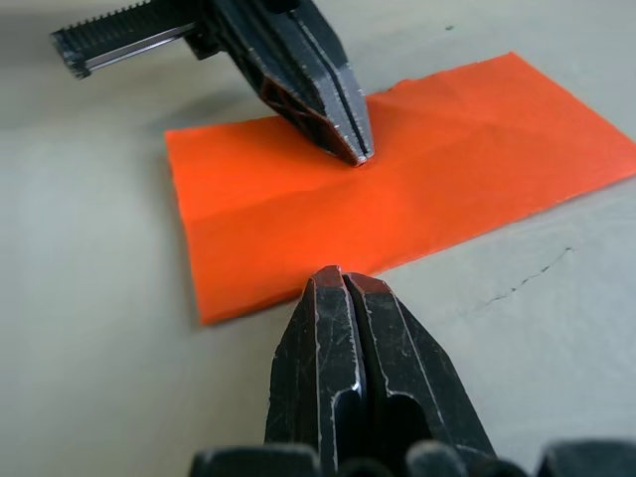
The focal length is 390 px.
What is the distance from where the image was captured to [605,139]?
12.7cm

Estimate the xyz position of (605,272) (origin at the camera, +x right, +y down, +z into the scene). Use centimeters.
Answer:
(7.9, 1.0, 10.6)

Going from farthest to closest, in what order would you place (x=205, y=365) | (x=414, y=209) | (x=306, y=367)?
(x=414, y=209), (x=205, y=365), (x=306, y=367)

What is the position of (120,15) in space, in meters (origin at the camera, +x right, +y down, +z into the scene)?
(-0.064, -0.071, 0.124)

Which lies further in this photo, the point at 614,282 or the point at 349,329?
the point at 614,282

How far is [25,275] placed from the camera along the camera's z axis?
0.370 ft

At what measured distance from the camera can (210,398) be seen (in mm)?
90

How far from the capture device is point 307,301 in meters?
0.077

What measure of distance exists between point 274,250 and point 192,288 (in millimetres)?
25

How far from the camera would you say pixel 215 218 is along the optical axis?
11.6 centimetres

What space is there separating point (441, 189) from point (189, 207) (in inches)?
3.06

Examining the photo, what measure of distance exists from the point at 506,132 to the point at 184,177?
0.109m

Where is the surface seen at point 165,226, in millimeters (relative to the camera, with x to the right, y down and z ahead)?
(-48, -3, 121)

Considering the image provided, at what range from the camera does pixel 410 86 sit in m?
0.149

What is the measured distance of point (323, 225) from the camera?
0.113 metres

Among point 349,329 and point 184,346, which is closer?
point 349,329

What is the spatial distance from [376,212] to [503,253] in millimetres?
38

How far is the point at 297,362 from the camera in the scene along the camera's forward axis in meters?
0.066

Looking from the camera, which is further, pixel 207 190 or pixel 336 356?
pixel 207 190

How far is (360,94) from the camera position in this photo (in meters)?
0.121

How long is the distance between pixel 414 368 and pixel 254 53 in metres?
0.101

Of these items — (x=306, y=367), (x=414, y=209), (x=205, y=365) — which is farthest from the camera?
(x=414, y=209)

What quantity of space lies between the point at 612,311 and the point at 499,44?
0.412ft
